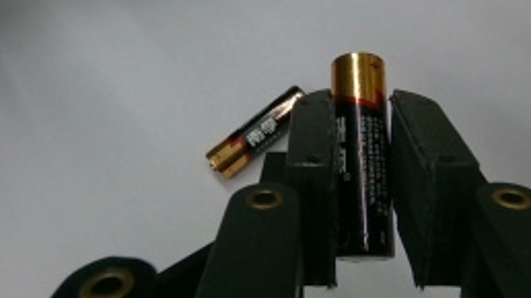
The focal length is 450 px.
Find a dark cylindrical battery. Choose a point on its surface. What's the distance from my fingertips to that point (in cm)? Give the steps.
Where the fingertips would meet: pixel (359, 126), depth ≈ 11.2 cm
Dark cylindrical battery: pixel (365, 239), depth ≈ 8.2 cm
Forward = object depth - fingertip depth = 8.2 - 11.2 = -3.0 cm
Right of the fingertips ≈ -0.1 cm
Down from the fingertips ≈ 1.9 cm
Distance = sqrt(forward^2 + right^2 + down^2) = sqrt((-3.0)^2 + (-0.1)^2 + 1.9^2) = 3.6 cm
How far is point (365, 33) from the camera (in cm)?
21.8
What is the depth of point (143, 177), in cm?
19.4
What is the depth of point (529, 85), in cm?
18.9
